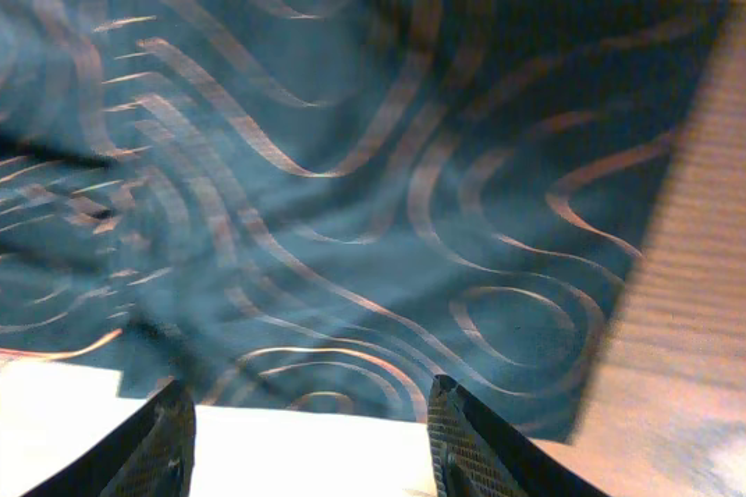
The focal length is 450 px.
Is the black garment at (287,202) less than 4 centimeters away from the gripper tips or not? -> No
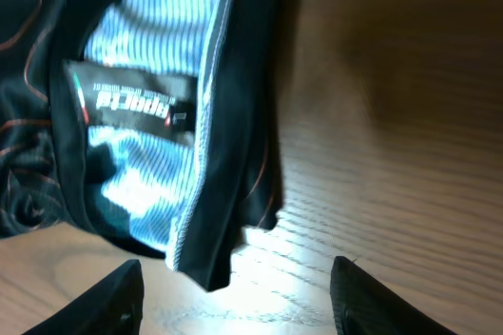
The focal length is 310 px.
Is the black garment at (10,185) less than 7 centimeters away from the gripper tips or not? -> No
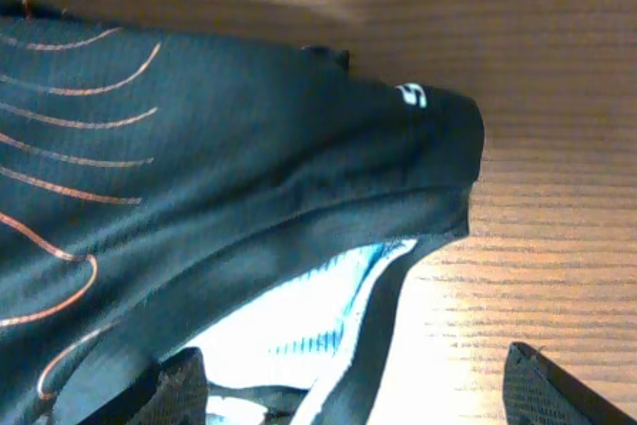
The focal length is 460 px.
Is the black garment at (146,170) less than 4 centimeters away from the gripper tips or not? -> No
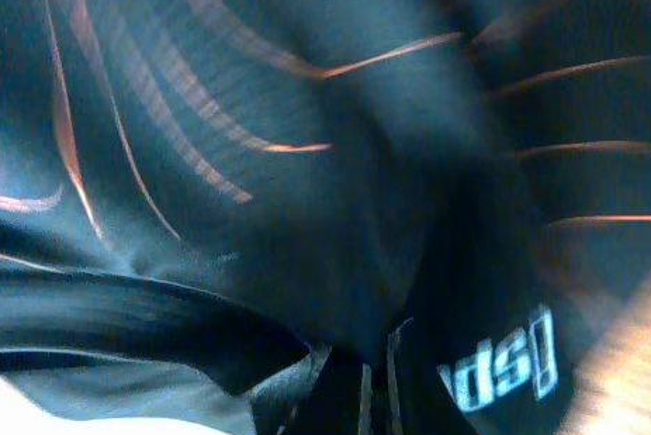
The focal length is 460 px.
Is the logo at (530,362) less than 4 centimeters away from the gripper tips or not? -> No
